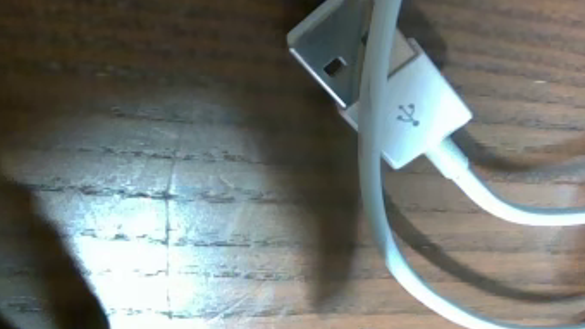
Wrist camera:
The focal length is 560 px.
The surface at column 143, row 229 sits 3.3 inches from the camera.
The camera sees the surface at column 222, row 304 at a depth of 3.8 inches.
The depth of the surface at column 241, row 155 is 3.2 inches.
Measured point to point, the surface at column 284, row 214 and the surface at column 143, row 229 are 0.9 inches apart.
